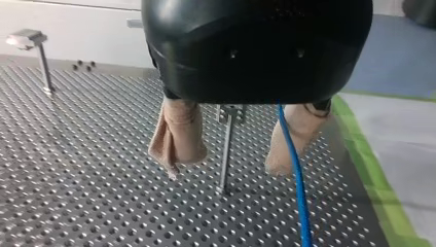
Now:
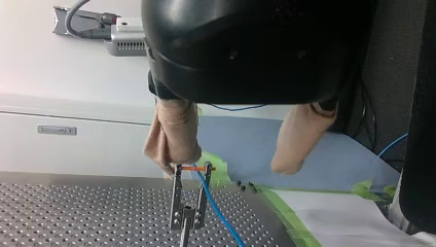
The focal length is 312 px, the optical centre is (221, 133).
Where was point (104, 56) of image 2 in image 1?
out of view
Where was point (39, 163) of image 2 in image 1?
[133, 55]
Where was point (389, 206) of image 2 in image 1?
out of view
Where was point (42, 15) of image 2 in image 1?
out of view
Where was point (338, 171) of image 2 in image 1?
[424, 76]
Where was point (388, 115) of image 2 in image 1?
out of view
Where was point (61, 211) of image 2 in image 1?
[147, 100]
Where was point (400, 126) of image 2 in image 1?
out of view
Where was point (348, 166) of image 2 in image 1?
out of view
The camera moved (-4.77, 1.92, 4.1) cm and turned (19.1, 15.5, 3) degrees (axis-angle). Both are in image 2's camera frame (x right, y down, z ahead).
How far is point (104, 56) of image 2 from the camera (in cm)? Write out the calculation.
Match in image 1: out of view, so can't triangulate
Depth by eye ≈ 126.8 cm
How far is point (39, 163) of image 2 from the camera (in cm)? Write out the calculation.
Match in image 1: (133, 55)
Lens distortion: small
Corrected for the turn = (133, 55) rotated by (-19.1, -15.5, -3) degrees = (33, 166)
Parallax in x = 33 − 39 = -6 px, too small to triangulate
Depth by eye ≈ 105.6 cm
